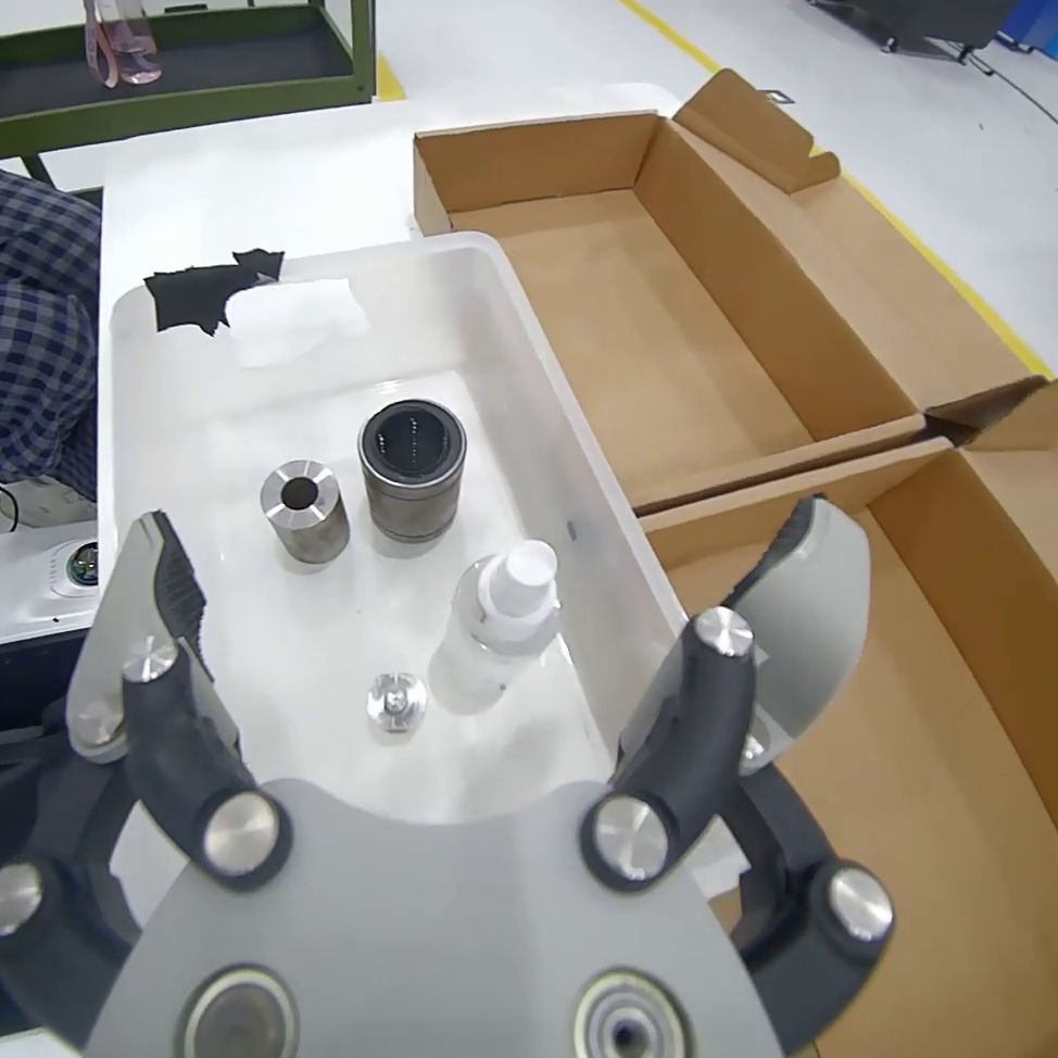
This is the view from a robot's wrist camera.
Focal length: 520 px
**Which of the steel bushing or the small white bottle at column 507, row 612 does not have the other one to its left, from the camera's view?
A) the small white bottle B) the steel bushing**
B

**The small white bottle at column 507, row 612 is not as close as the steel bushing to which side edge of the photo, left or right?
A) left B) right**
A

**Towing the steel bushing and the small white bottle at column 507, row 612 away from the lens together, is the small white bottle at column 507, row 612 the trailing one?
A) no B) yes**
B

**If the only one of the steel bushing and the small white bottle at column 507, row 612 left unmoved is the one nearest the lens, is the steel bushing left unmoved?
A) no B) yes**
A

